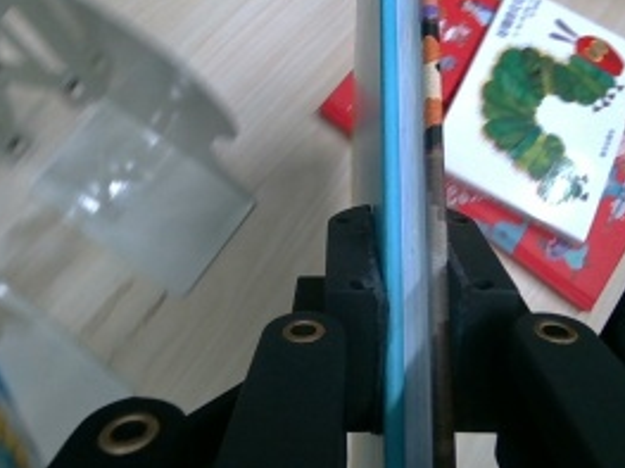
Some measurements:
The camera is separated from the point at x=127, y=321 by 35.5cm.
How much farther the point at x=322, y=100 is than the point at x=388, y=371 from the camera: 31.5cm.
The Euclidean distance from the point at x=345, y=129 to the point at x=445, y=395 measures 32.3cm.
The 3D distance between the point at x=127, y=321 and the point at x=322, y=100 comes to 21.0cm.
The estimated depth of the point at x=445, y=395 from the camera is 7.6cm.
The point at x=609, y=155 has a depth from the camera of 36.6cm.
